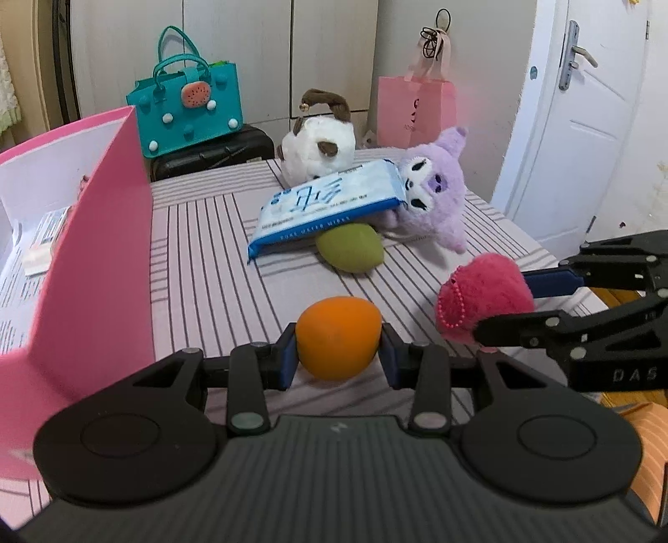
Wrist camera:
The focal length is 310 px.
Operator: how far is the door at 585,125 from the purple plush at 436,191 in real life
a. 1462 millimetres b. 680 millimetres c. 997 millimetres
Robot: c
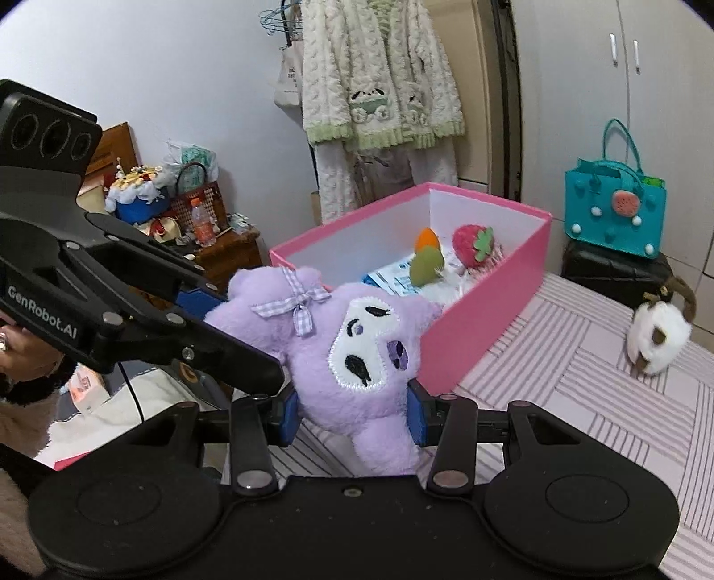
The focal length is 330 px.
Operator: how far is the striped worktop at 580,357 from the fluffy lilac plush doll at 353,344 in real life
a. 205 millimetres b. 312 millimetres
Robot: b
